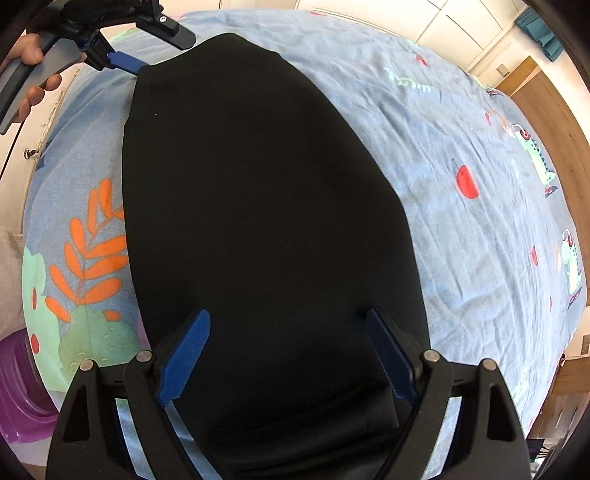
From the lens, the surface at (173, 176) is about 125mm away.
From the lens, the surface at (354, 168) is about 140mm away.
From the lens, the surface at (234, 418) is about 103mm away.
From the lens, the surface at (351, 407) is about 109mm away.
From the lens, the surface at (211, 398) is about 103mm away.
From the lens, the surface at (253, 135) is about 138mm away.
